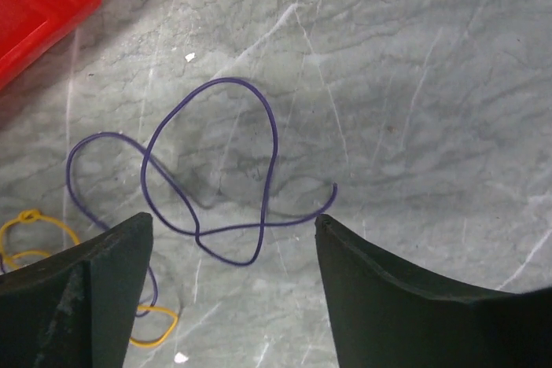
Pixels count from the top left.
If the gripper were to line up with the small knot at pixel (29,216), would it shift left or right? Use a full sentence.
To line up with the small knot at pixel (29,216), the gripper must shift left.

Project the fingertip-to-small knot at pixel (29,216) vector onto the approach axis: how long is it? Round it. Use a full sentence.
Along the tool axis, the small knot at pixel (29,216) sits beyond the tool tip by 0.02 meters.

